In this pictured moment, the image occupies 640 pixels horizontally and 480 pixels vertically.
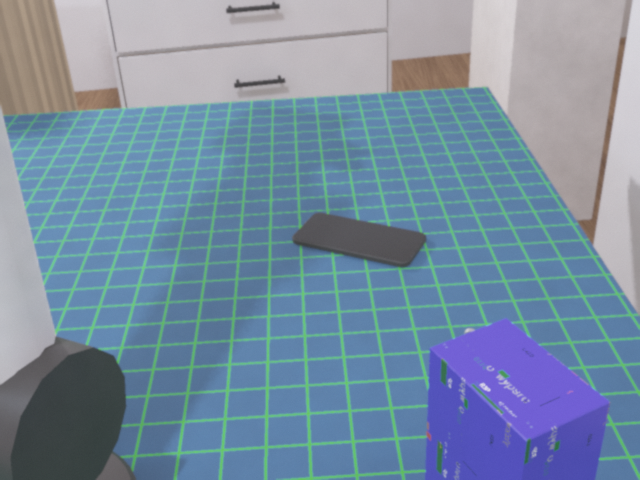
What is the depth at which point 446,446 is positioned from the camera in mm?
509

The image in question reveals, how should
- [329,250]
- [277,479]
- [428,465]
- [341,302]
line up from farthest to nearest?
[329,250] → [341,302] → [277,479] → [428,465]

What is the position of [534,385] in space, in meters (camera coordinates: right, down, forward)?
(0.126, 0.086, 0.457)

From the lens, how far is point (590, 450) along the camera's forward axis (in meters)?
0.457

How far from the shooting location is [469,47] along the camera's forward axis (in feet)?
12.111

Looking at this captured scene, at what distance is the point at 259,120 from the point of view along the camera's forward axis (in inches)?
50.21

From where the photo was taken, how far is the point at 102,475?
0.594m

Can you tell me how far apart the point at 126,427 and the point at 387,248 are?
366 millimetres

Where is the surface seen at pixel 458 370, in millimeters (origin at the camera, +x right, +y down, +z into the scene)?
(84, 79, 471)

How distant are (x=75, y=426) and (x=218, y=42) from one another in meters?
1.349

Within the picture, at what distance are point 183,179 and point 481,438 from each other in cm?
73.0

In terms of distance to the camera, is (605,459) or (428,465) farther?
(605,459)

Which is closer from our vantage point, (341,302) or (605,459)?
(605,459)

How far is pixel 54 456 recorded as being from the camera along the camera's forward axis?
48.2 centimetres

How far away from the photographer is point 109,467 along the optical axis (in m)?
0.600

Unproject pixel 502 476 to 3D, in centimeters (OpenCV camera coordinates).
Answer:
(10.7, 13.8, 45.4)

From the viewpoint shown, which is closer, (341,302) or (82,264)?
(341,302)

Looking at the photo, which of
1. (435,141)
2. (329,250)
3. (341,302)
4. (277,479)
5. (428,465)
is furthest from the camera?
(435,141)

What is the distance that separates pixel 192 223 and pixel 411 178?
0.307 m

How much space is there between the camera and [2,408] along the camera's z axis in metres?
0.454

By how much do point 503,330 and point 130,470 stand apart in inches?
12.08

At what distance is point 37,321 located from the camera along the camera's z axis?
1.552ft

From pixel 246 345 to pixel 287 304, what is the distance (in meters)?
0.077
